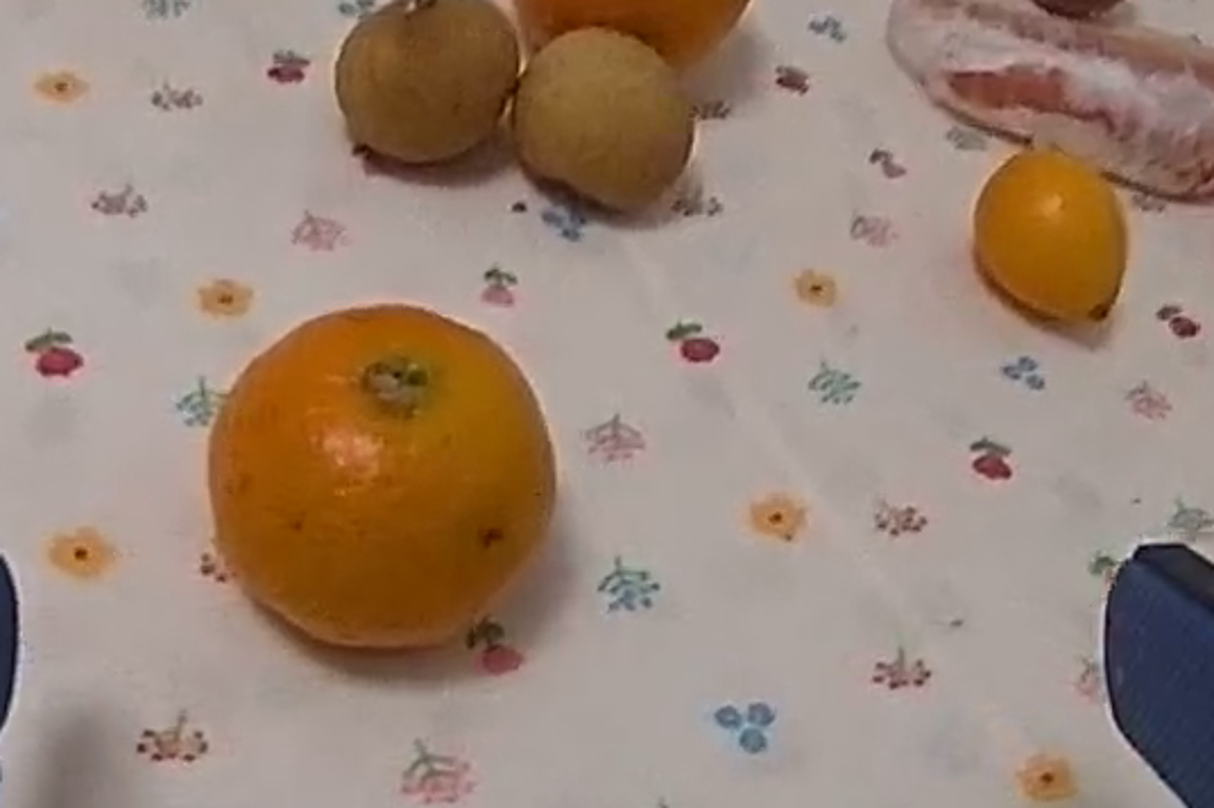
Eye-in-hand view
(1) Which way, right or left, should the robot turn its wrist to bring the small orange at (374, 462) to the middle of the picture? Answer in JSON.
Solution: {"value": "left"}
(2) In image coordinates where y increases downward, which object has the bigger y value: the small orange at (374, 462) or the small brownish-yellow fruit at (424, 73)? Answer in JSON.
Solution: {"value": "the small orange"}
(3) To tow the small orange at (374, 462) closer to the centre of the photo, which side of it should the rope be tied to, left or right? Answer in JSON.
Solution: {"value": "right"}
